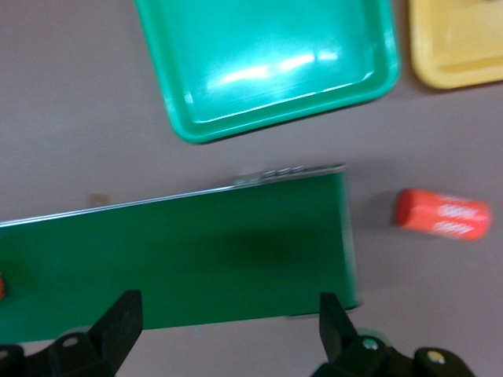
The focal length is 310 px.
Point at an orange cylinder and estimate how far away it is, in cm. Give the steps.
Location: (425, 211)
Opposite edges: (439, 234), (447, 195)
Span in the image = √((447 - 439)² + (234 - 195)²) = 40 px
Physical span ≈ 4.5 cm
Depth = focal length × physical span / span in the image = 310 × 4.5 / 40 = 34.9 cm
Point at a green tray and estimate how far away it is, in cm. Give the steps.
Location: (241, 66)
Opposite edges: (156, 71), (398, 71)
Span in the image = 398 - 156 = 242 px
Physical span ≈ 25.9 cm
Depth = focal length × physical span / span in the image = 310 × 25.9 / 242 = 33.2 cm
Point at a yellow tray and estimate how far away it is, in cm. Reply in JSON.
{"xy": [457, 34], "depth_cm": 32.1}
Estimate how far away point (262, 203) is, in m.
0.308
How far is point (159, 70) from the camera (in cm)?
33.5
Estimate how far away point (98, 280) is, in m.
0.342
